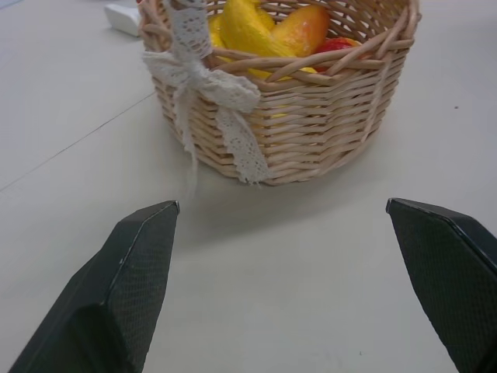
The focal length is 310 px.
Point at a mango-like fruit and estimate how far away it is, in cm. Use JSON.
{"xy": [303, 31], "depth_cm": 28.5}
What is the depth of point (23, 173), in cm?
27.9
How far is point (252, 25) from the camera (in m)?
0.243
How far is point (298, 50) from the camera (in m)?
0.276
